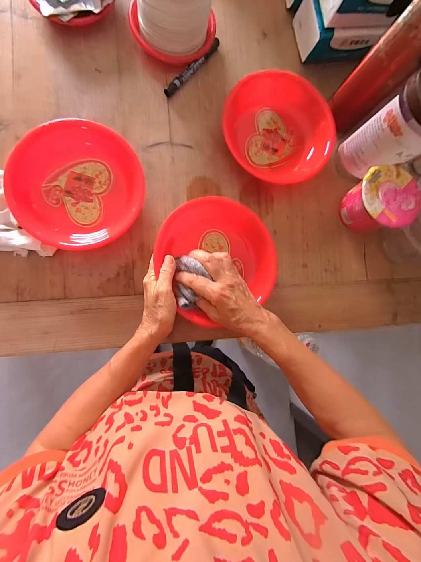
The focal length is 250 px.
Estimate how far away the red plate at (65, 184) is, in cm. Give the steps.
Opposite edges: (3, 184), (145, 184)
Actual size across the view ≈ 21.7 cm
Apparent size = 145 - 3 = 142 px
Depth = focal length · actual size / apparent size = 250 · 21.7 / 142 = 38.2 cm
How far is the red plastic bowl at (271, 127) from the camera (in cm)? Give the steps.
Opposite edges: (278, 69), (278, 184)
Actual size across the view ≈ 19.7 cm
Apparent size = 184 - 69 = 115 px
Depth = focal length · actual size / apparent size = 250 · 19.7 / 115 = 42.8 cm
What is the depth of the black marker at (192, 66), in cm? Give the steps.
Opposite edges: (219, 41), (165, 95)
Actual size across the view ≈ 13.4 cm
Apparent size = √((219 - 165)² + (95 - 41)²) = 76 px
Depth = focal length · actual size / apparent size = 250 · 13.4 / 76 = 44.1 cm
